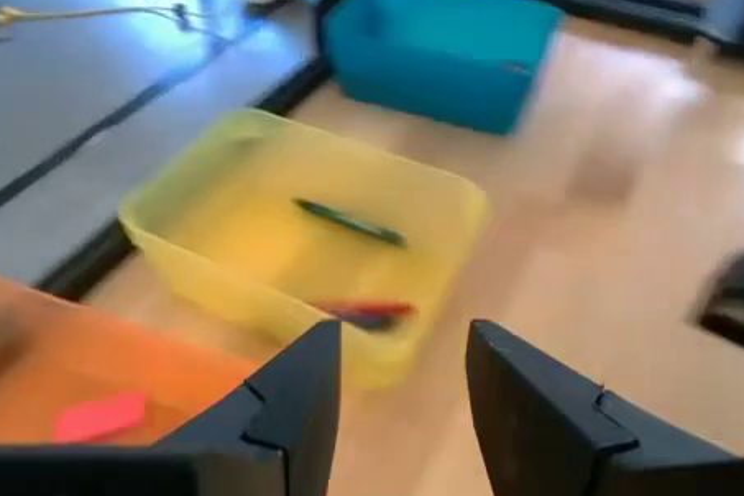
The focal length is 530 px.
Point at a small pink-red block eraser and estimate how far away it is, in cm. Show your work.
Location: (89, 421)
Endpoints: (54, 429), (145, 407)
Apparent size = √((145 − 54)² + (429 − 407)²) = 94 px
True size ≈ 4.9 cm
Depth = focal length × true size / apparent size = 530 × 4.9 / 94 = 27.6 cm
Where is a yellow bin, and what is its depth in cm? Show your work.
Location: (250, 257)
Endpoints: (247, 325), (340, 138)
Apparent size = √((340 − 247)² + (325 − 138)²) = 209 px
True size ≈ 13.7 cm
Depth = focal length × true size / apparent size = 530 × 13.7 / 209 = 34.7 cm
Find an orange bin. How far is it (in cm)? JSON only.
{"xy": [5, 353], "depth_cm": 30.9}
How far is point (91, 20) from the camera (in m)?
2.47
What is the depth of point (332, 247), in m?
0.38
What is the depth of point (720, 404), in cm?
30.4
